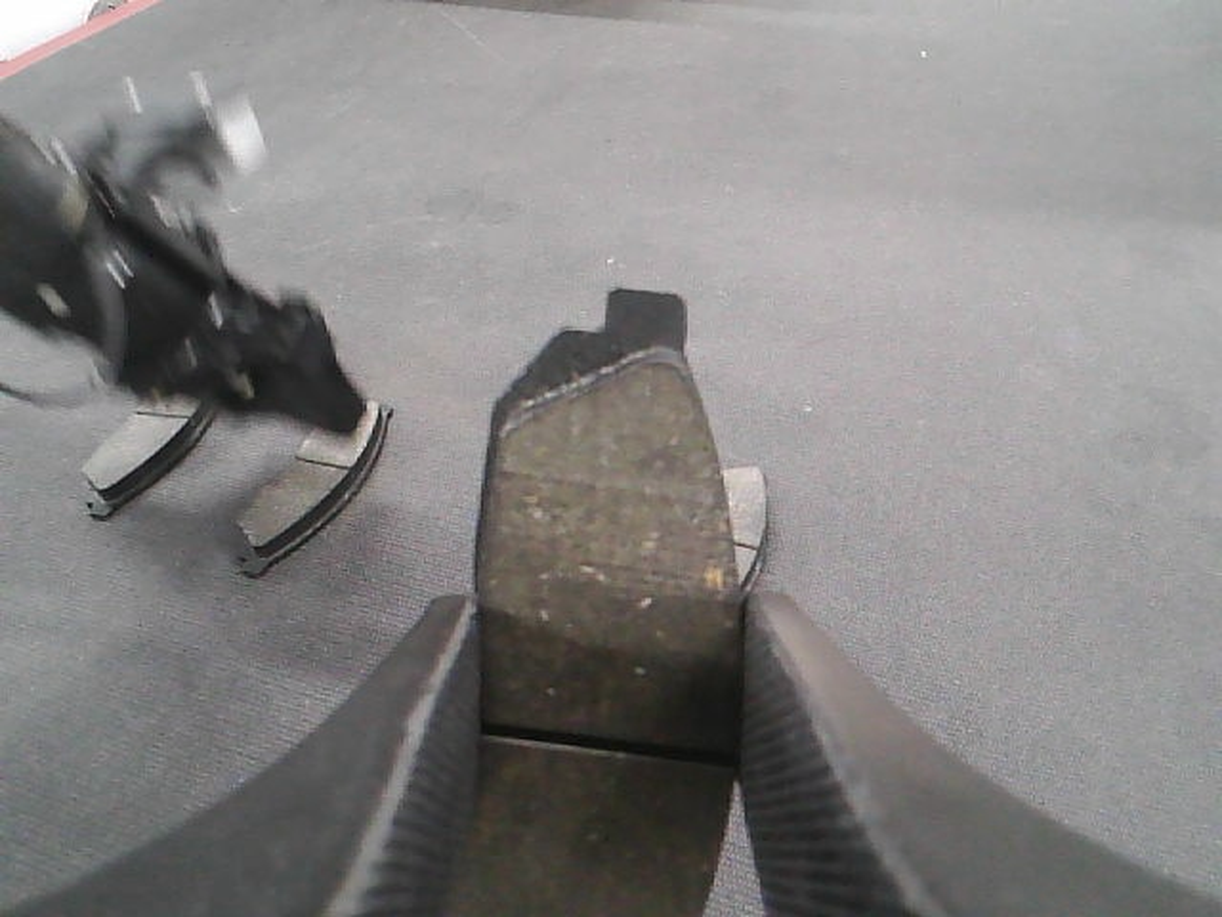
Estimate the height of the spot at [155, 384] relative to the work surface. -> 0.103 m
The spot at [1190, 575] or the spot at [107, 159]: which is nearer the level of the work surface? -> the spot at [1190, 575]
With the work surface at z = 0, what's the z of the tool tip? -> 0.222 m
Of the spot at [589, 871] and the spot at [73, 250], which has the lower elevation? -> the spot at [73, 250]
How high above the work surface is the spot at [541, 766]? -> 0.216 m
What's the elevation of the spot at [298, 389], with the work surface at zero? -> 0.079 m
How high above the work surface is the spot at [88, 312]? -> 0.142 m
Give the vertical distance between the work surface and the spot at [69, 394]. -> 0.000 m
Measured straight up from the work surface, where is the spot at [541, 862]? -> 0.204 m
